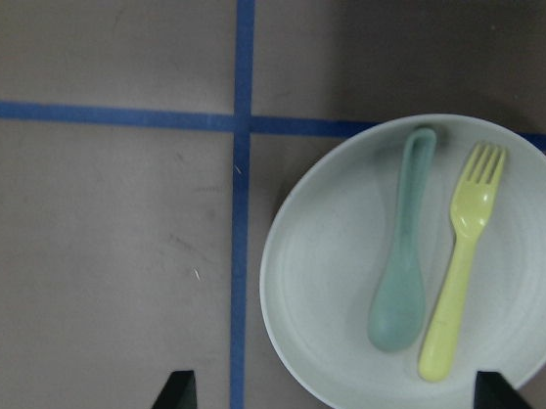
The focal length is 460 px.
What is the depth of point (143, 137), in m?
0.276
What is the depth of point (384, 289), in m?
0.304
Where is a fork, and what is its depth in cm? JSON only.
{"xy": [477, 186], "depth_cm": 27.6}
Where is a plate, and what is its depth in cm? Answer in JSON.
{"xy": [329, 239], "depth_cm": 29.8}
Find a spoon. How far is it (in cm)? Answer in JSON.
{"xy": [396, 312], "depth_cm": 30.8}
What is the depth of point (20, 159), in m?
0.277
